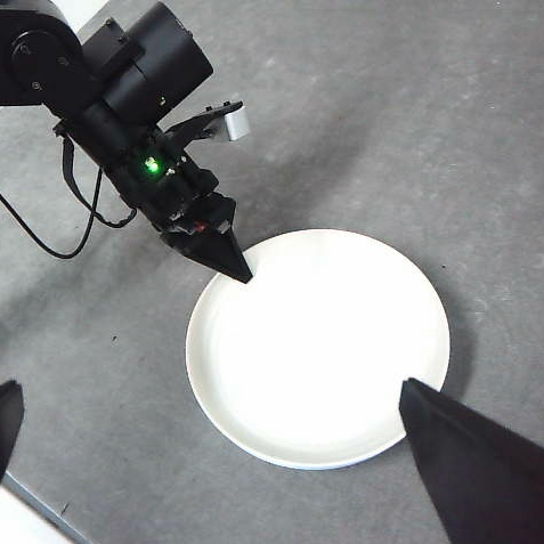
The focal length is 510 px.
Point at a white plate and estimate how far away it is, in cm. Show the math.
Location: (301, 354)
Edges: (239, 446), (391, 248)
Span in the image = √((391 - 239)² + (446 - 248)²) = 250 px
Physical span ≈ 20.3 cm
Distance from the camera = focal length · physical span / span in the image = 510 · 20.3 / 250 = 41.4 cm
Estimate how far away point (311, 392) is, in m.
0.412
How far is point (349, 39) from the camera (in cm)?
65.5
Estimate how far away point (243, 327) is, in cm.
45.8
